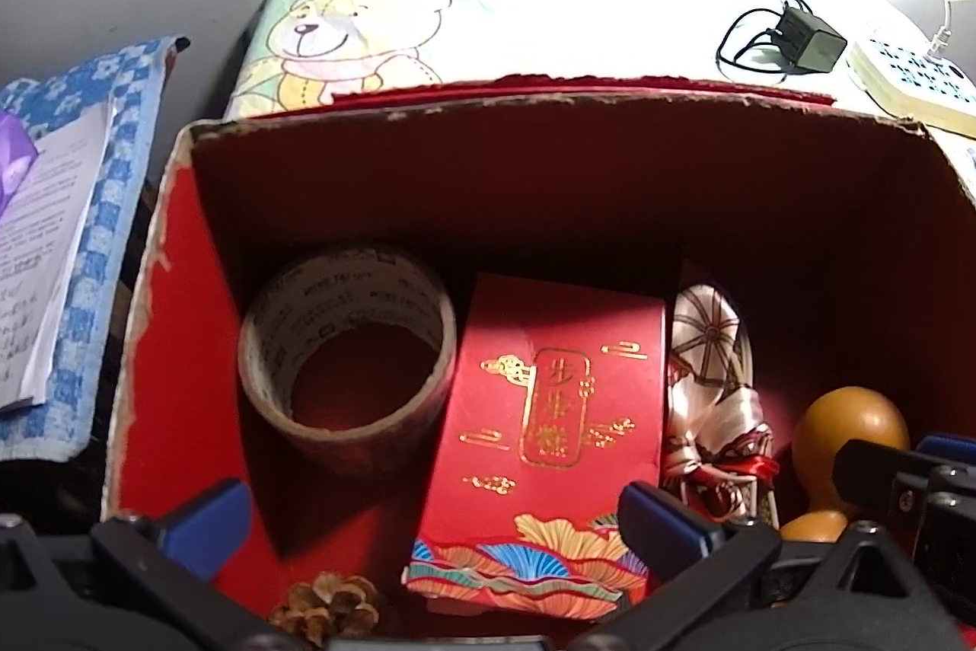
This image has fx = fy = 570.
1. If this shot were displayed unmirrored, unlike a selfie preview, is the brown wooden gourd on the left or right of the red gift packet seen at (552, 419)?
right
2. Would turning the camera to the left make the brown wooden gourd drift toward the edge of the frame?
yes
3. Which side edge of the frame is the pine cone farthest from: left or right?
right
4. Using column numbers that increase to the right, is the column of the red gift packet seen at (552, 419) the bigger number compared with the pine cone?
yes
